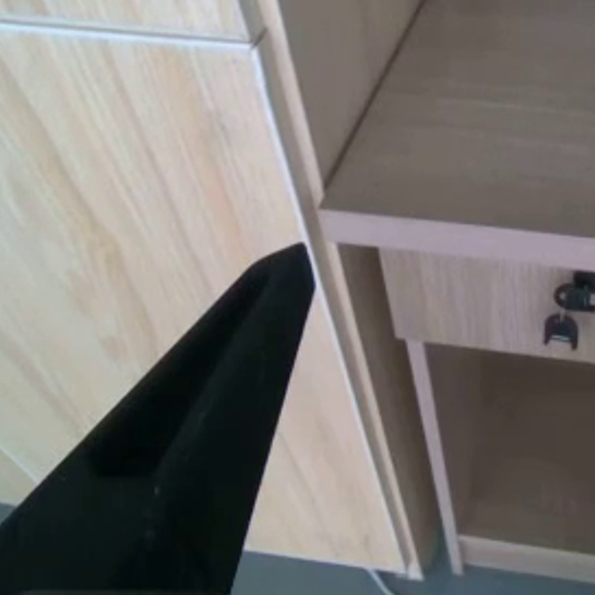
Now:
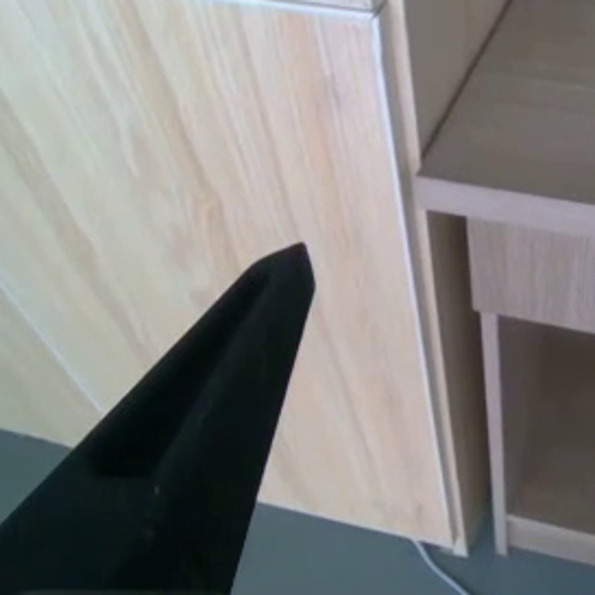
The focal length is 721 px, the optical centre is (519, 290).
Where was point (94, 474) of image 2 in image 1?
on the gripper
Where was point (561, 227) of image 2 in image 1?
[474, 252]
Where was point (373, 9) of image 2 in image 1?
[251, 40]
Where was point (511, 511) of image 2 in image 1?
[462, 531]
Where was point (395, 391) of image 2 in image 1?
[327, 424]
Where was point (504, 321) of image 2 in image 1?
[431, 348]
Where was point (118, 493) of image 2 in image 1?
on the gripper
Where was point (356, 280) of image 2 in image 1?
hidden
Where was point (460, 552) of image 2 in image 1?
[415, 576]
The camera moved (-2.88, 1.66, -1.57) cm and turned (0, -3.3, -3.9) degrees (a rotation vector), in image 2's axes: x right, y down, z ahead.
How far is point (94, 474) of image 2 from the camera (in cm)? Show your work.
Match in image 1: it moves with the camera, so can't triangulate
Depth ≈ 8.1 cm
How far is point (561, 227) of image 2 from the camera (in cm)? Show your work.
Match in image 1: (474, 252)
Lens distortion: small
Corrected for the turn = (474, 252) rotated by (0, 3.3, 3.9) degrees = (518, 251)
Disparity in x = 518 - 561 = -43 px
Pixels from centre = 518 - 519 = -1 px
Depth = (focal length × move right - pixels from centre × move ahead) / disparity = (721 × (-2.88) - (-1) × (-1.57)) / (-43) = (-2076.48 - 1.57) / (-43) = -2078.05 / (-43) = 48.3 cm
